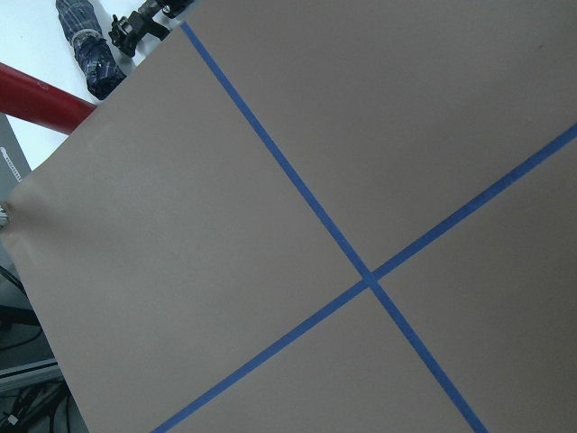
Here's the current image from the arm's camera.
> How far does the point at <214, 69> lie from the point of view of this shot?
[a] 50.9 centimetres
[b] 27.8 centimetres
[a]
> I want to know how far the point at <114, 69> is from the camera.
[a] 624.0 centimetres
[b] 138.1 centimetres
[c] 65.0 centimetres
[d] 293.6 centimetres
[c]
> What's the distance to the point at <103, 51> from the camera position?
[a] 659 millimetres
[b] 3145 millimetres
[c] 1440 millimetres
[a]
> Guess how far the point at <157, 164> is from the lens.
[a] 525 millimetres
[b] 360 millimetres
[a]
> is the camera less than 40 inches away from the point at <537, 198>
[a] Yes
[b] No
[a]
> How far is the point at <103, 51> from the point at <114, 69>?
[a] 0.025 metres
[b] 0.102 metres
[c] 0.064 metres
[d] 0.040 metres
[d]
